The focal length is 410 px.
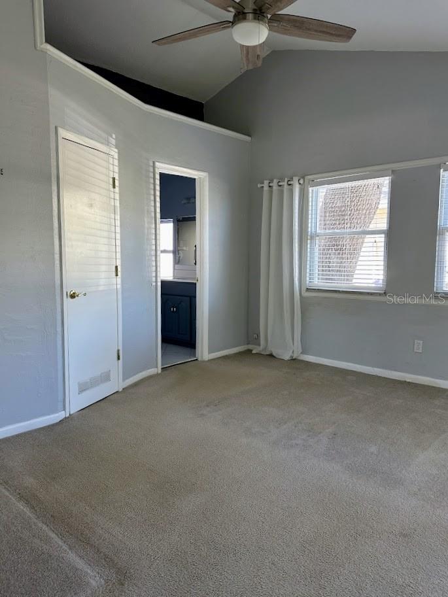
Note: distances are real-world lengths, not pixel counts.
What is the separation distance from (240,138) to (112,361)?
3.14 m

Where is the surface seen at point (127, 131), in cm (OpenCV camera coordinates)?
(-88, -153, 373)

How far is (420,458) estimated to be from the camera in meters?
2.56

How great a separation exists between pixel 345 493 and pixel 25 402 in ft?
7.20

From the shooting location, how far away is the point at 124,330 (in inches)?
151

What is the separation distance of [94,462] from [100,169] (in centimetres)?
229

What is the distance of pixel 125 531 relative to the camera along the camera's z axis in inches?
73.2

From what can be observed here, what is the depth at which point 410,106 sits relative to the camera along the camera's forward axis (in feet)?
12.7

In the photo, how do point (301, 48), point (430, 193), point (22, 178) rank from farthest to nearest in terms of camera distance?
point (301, 48) > point (430, 193) > point (22, 178)

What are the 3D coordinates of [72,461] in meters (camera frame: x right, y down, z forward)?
(-0.93, 0.99, 2.49)

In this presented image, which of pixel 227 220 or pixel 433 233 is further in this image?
pixel 227 220

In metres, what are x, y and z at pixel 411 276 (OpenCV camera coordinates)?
(1.84, -0.22, 4.01)

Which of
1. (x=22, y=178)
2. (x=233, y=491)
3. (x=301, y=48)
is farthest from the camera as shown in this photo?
(x=301, y=48)

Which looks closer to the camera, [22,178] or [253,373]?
[22,178]

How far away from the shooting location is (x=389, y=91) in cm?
400

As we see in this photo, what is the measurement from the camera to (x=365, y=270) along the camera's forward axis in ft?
14.2

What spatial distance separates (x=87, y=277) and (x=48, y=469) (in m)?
1.49

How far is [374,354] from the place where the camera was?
4.31m

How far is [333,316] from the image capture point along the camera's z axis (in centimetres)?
459

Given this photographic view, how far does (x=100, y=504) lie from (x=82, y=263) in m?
1.85

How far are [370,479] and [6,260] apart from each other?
2.65 meters

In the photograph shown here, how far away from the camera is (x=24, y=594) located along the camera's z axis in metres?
1.52

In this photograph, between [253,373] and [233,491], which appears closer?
[233,491]
